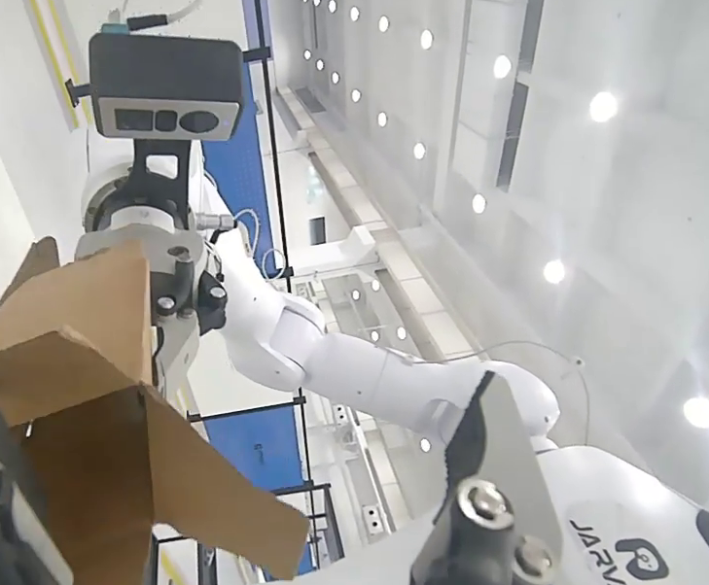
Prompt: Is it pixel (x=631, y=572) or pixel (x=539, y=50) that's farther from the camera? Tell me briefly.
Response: Pixel (x=539, y=50) is the farther one.

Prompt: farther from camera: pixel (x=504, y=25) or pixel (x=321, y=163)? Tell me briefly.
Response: Pixel (x=321, y=163) lies farther out.

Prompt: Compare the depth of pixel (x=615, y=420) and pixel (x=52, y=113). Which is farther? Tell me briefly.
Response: The more distant is pixel (x=615, y=420).

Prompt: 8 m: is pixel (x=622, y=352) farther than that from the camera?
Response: No

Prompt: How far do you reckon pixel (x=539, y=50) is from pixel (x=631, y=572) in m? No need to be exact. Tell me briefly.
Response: Straight line: 5.3 m.

